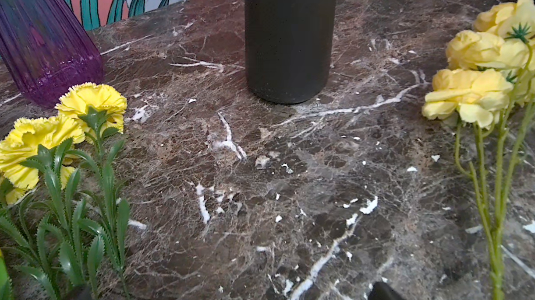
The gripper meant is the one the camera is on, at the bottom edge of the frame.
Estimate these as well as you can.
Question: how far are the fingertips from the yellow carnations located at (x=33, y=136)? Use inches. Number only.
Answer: 9.8

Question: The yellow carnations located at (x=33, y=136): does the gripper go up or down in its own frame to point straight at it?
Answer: down

